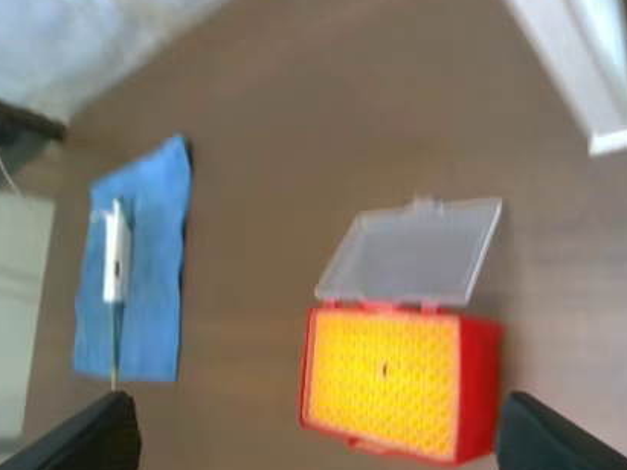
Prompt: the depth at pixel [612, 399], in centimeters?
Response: About 27.2 centimeters.

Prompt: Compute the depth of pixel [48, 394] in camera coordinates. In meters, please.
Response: About 0.827 meters.

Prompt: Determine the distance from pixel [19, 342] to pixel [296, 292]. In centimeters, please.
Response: About 140.7 centimeters.

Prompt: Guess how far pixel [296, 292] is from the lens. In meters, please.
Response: About 0.461 meters.

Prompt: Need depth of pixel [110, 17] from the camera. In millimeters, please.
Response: About 716 millimeters.

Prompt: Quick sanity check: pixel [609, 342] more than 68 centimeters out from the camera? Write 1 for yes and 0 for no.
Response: 0

